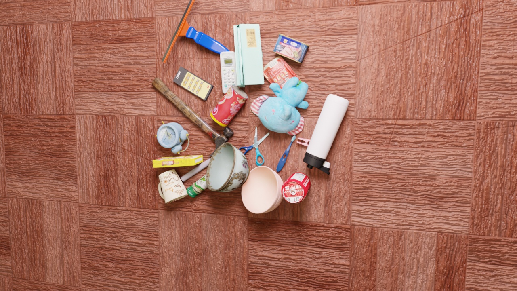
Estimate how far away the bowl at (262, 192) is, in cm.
116.7
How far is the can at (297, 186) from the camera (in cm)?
112.0
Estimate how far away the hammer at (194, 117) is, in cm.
124.6
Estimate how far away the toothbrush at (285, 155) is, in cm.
118.3
